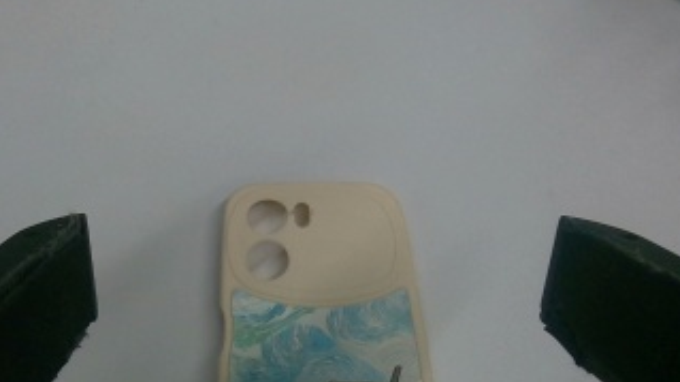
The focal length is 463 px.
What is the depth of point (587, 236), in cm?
7.8
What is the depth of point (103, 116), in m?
0.252
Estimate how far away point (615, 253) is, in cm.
7.3
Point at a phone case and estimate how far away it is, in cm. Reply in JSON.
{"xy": [320, 318], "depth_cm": 19.0}
